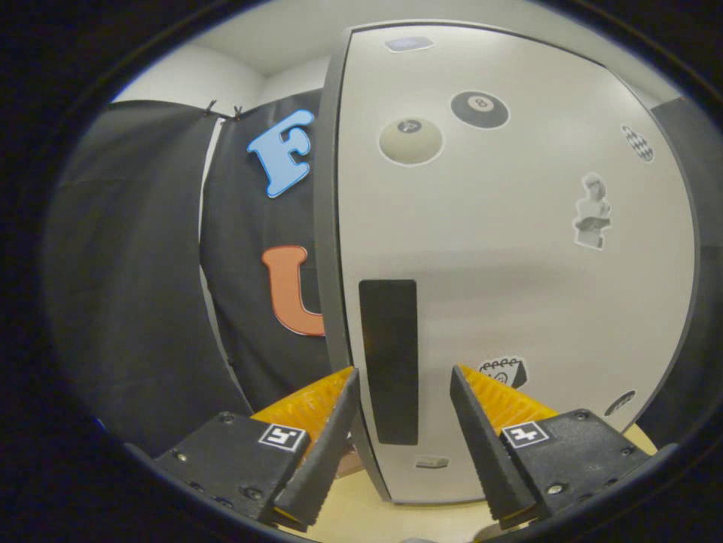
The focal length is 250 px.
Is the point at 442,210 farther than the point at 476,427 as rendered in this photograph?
Yes

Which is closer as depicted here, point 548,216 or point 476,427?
point 476,427

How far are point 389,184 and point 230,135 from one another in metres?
1.447

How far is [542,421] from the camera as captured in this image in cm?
5.5

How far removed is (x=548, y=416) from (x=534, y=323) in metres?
0.085

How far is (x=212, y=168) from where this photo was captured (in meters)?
1.045

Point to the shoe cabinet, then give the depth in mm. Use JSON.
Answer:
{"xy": [511, 248], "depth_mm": 133}

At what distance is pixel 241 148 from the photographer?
3.316 ft

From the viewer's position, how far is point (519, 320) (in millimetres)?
134

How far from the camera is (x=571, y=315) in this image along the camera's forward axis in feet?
0.396

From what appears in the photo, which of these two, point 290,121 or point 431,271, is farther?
point 290,121

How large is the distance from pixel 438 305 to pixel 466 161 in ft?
0.364

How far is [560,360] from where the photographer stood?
0.131 metres

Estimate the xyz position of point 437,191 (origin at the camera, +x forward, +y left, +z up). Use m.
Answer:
(0.143, -0.046, 0.058)

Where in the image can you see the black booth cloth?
[135, 286]

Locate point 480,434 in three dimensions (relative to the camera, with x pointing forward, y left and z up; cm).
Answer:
(7.0, -4.5, -7.5)

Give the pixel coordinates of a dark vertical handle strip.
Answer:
[389, 360]

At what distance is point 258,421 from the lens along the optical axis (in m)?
0.072

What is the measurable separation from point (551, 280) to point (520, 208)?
2.28 inches

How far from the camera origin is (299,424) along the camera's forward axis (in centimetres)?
8.0
